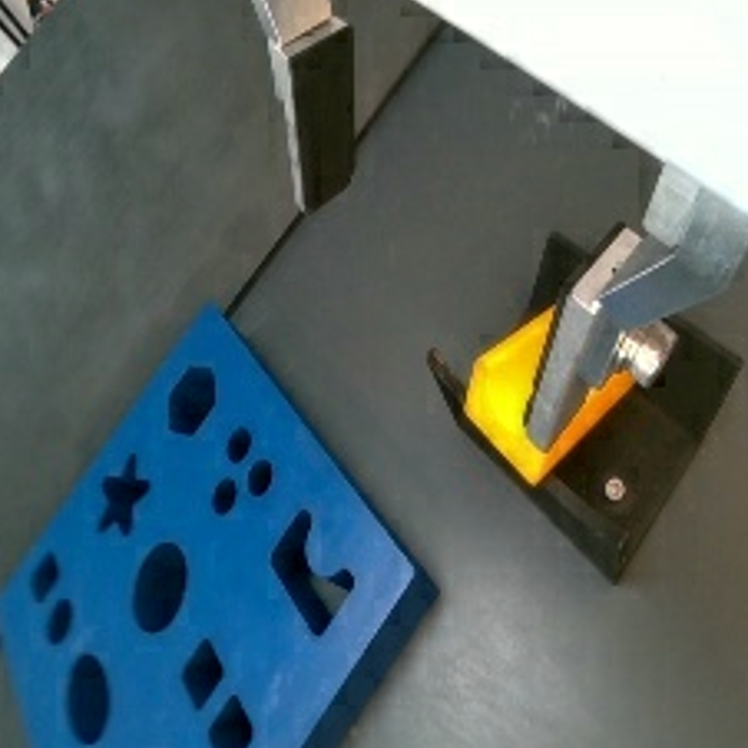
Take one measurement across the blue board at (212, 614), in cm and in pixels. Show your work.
Physical size ≈ 24.3 cm
Edge pixels: (64, 510), (356, 716)
Size in the image = √((356 - 64)² + (716 - 510)²) = 357 px
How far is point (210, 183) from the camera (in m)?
0.426
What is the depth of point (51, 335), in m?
0.408
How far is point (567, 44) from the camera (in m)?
0.075
